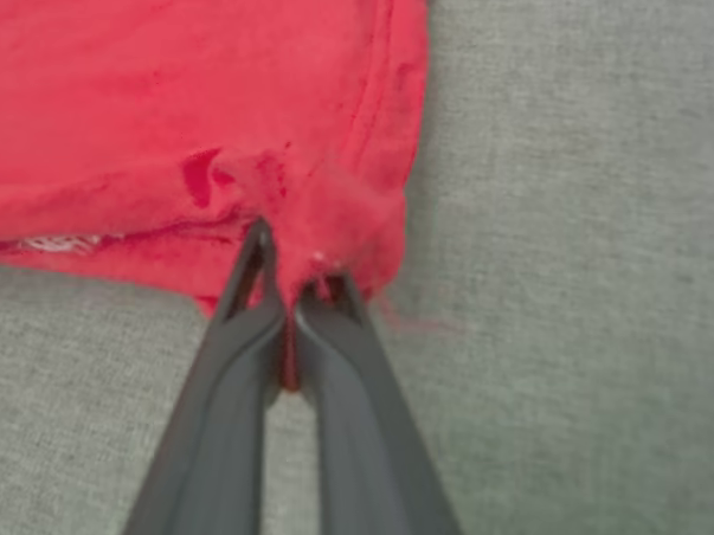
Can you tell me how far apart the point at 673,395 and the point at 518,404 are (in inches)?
1.27

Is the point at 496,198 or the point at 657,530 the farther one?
the point at 496,198

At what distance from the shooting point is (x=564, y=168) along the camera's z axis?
0.157m

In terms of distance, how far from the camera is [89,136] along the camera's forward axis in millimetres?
171

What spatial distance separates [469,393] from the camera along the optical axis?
13.8cm

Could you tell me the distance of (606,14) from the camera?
0.177 meters

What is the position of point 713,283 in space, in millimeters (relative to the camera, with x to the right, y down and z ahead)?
(81, 3, 143)

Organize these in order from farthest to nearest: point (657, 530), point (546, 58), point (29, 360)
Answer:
point (546, 58), point (29, 360), point (657, 530)

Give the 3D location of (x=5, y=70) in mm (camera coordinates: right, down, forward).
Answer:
(-127, -71, 189)

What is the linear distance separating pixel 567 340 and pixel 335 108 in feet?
0.277

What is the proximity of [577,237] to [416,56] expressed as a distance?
0.069 meters

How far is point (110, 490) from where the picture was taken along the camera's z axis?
0.137 m

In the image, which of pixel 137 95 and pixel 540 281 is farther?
pixel 137 95

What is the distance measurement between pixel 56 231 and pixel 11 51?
9.2cm

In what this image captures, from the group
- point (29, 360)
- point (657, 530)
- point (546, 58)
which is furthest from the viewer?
point (546, 58)

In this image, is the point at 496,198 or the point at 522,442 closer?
the point at 522,442

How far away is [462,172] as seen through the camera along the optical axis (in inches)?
6.24

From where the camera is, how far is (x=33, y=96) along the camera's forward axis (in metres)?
0.181

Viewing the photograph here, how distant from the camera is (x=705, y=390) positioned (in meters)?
0.135

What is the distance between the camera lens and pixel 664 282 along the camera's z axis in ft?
0.472

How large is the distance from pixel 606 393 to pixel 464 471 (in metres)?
0.035

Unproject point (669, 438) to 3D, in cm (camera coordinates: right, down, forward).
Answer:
(6.4, 3.5, 13.2)

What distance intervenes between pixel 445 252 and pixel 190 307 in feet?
0.222
